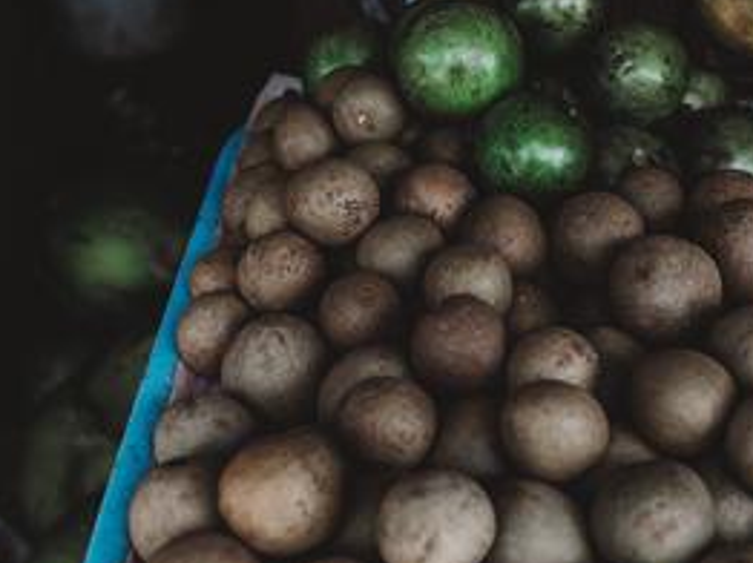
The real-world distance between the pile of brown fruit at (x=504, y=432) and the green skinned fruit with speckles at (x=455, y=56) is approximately 24.4 centimetres.
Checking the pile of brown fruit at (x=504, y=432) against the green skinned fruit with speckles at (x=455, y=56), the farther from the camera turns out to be the green skinned fruit with speckles.
